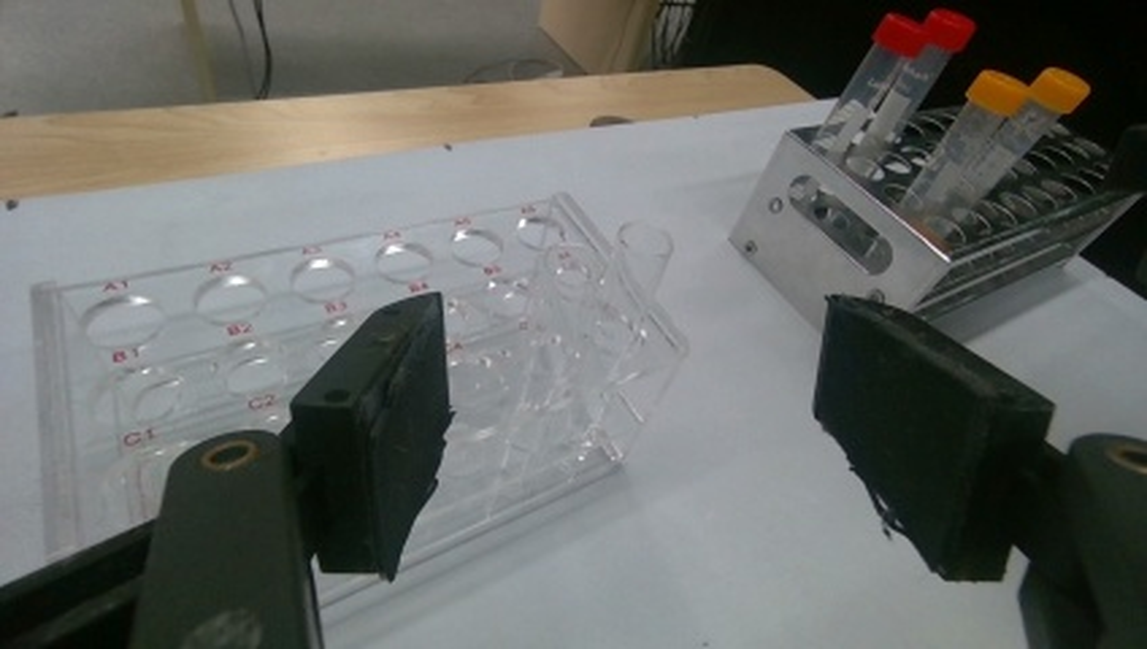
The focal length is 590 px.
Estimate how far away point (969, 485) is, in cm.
6.9
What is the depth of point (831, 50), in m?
1.17
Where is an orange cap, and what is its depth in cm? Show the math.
Location: (996, 90)
Endpoints: (975, 82), (1021, 105)
Size in pixels = sqrt((1021 - 975)**2 + (105 - 82)**2) = 51 px
Real size ~ 2.0 cm
Depth = focal length * real size / size in pixels = 590 * 2.0 / 51 = 23.1 cm
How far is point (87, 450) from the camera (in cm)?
12.2
